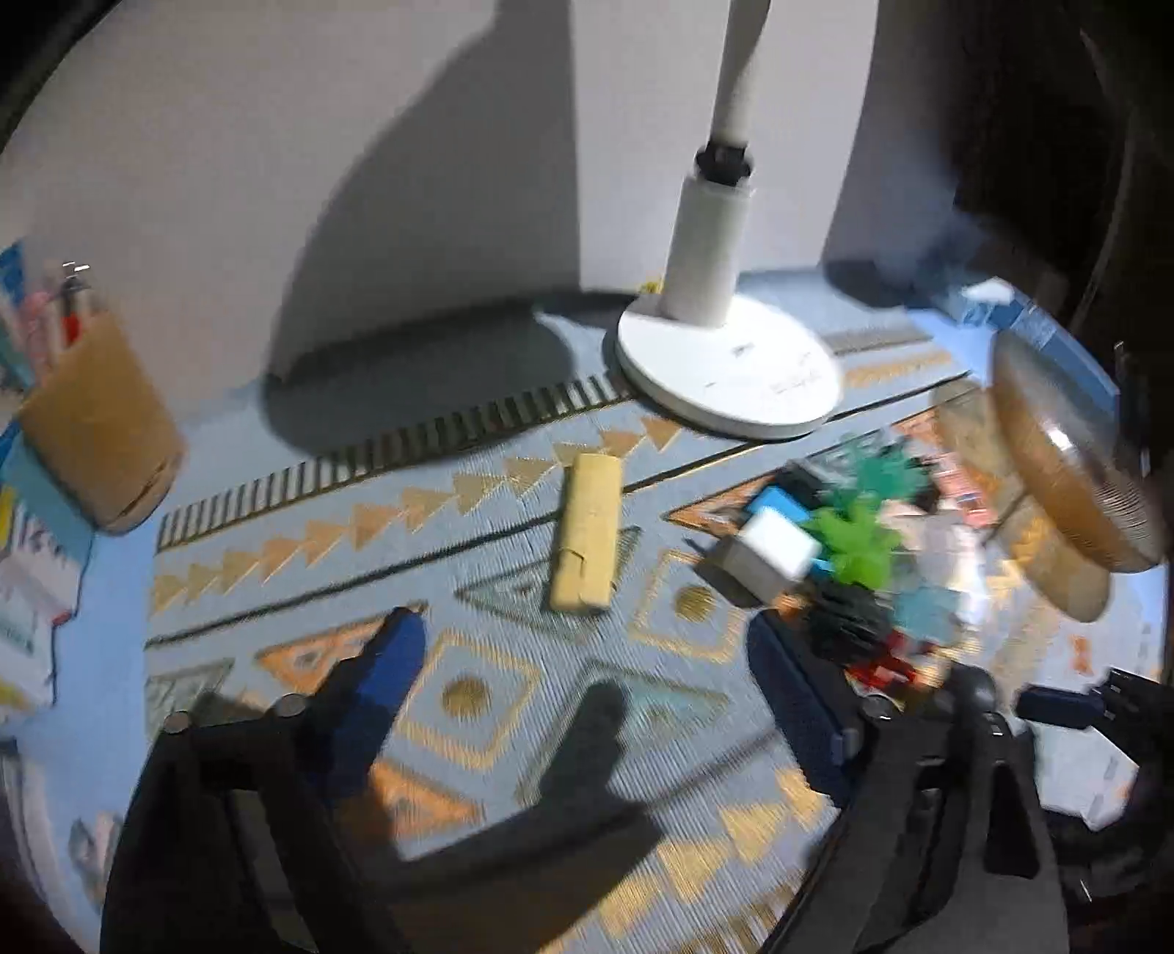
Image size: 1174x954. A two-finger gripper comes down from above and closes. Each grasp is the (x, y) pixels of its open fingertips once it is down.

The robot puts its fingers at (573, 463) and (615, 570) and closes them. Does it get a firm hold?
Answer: No

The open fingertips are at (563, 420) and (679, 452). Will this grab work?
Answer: No

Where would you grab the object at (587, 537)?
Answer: [[539, 525], [641, 537]]

